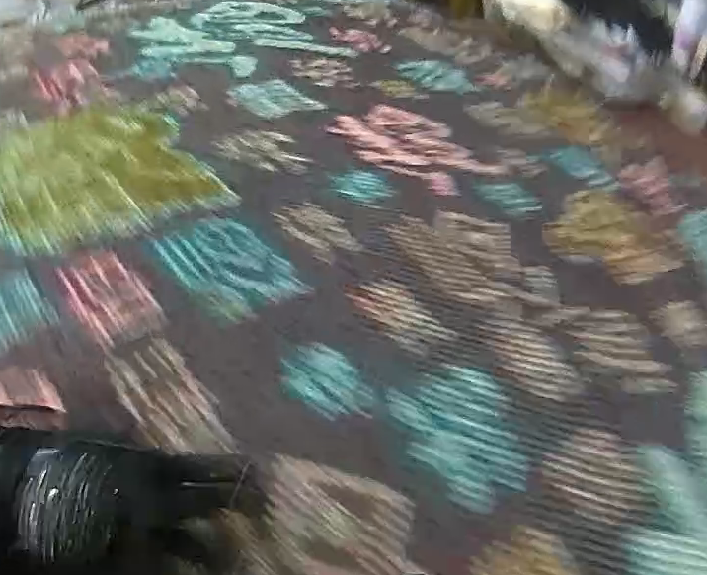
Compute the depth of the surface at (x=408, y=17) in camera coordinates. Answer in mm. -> The camera is 480 millimetres from the surface at (x=408, y=17).
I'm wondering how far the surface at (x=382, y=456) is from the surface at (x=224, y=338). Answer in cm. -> Just about 5.9 centimetres.
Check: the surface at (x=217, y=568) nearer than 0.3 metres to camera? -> yes
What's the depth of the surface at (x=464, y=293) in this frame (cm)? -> Roughly 21.5 centimetres.
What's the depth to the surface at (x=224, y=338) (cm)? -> Depth: 18.0 centimetres.
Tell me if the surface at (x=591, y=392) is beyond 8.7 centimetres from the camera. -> yes
